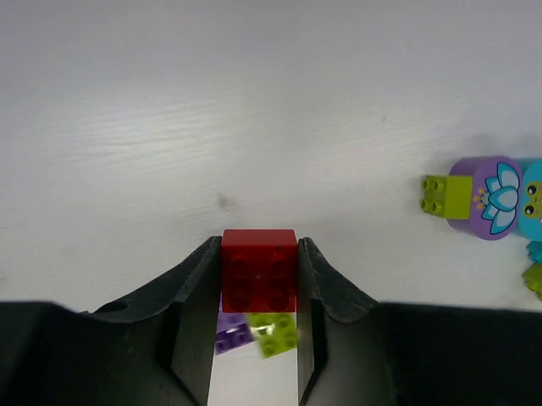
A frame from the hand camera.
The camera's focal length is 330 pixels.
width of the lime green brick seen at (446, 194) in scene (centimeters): 3
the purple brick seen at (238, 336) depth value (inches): 9
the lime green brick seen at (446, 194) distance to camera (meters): 0.24
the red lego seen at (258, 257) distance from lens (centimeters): 13
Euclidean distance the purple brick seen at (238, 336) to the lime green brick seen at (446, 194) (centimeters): 18
